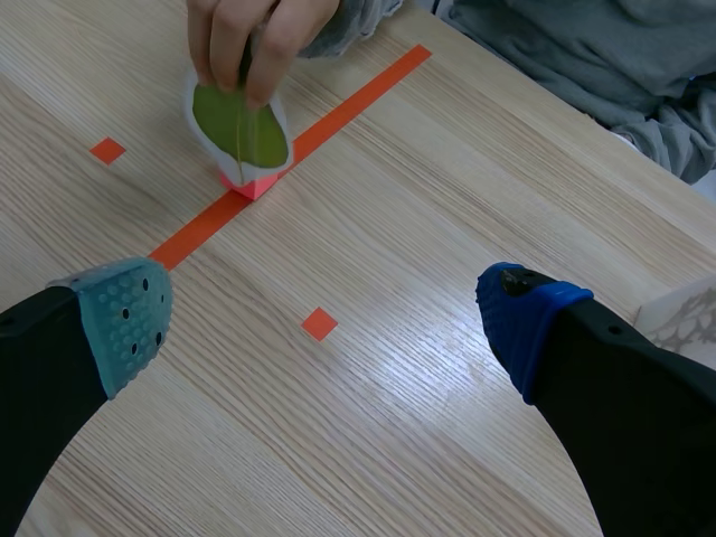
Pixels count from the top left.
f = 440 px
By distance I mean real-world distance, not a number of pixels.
Point (555,236) and point (374,152) sit about 7.3 inches from each other.
Point (555,236) is at a depth of 15.9 inches.
The camera's distance to point (408,256) comes out to 14.2 inches.
Point (374,152) and point (158,172) differ in depth, and the closer of them is point (158,172).
Seen from the camera, of point (160,519) and point (380,190) the further one is point (380,190).
The direct distance between point (586,140) and point (408,256) works out to 10.7 inches.
